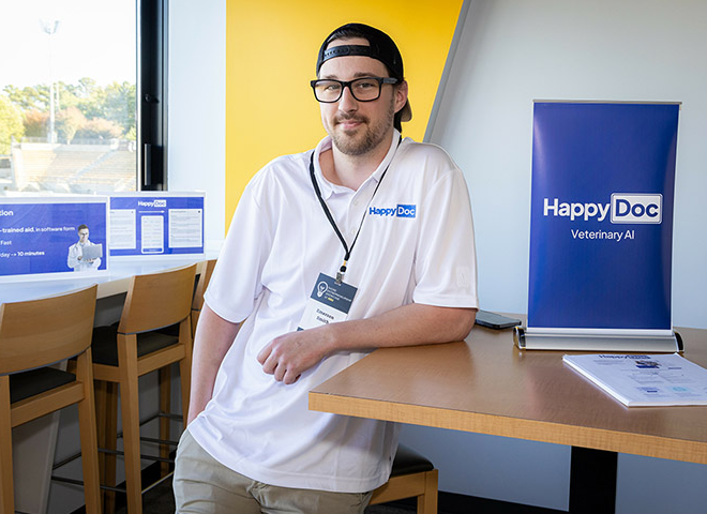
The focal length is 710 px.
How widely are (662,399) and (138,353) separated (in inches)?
84.5

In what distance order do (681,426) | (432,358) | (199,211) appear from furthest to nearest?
(199,211)
(432,358)
(681,426)

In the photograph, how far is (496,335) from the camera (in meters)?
1.68

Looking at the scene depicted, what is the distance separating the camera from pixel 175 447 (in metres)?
3.47

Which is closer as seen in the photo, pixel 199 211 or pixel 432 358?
pixel 432 358

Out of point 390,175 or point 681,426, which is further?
point 390,175

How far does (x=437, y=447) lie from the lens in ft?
10.6

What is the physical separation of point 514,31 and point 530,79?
0.73 feet

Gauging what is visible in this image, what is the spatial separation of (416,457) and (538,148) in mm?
851

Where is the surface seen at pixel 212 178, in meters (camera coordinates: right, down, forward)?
(-0.79, -0.44, 3.97)

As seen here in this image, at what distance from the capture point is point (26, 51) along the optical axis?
125 inches

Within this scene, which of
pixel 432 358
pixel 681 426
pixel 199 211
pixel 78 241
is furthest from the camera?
pixel 199 211

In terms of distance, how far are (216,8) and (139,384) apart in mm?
2069

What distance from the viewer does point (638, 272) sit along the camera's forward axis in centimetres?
148

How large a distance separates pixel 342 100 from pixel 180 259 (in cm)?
200

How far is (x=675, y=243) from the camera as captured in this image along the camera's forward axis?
2.95m

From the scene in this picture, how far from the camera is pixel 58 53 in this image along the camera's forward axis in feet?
11.2

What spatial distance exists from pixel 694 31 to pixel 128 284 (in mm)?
2501

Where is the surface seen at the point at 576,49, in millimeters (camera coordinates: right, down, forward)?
(947, -879, 3011)

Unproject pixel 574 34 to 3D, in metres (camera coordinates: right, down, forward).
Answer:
(0.94, -0.94, 3.01)

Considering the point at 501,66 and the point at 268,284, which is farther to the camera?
the point at 501,66

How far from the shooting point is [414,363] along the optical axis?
1383 mm

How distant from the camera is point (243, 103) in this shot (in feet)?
12.1
